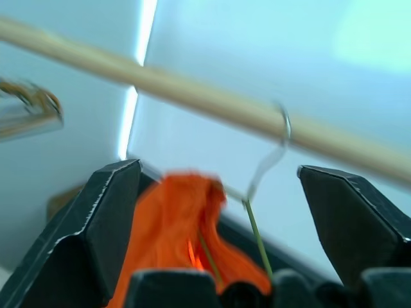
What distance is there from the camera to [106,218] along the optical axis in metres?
0.068

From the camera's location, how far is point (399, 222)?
0.062 meters

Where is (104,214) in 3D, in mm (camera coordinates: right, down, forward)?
(-26, 16, 67)

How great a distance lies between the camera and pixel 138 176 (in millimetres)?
106

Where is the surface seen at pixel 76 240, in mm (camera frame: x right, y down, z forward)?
(-29, 20, 58)

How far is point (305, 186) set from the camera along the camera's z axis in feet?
0.333

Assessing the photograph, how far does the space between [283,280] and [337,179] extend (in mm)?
42

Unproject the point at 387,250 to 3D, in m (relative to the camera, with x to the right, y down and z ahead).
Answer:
(0.045, 0.024, 0.062)

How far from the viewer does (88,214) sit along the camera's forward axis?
0.063 meters

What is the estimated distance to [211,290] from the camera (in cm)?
5.2

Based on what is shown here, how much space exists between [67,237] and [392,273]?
70mm

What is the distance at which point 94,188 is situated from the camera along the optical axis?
71mm

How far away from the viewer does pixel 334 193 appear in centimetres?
8.1

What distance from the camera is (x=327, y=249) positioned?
8.4 cm
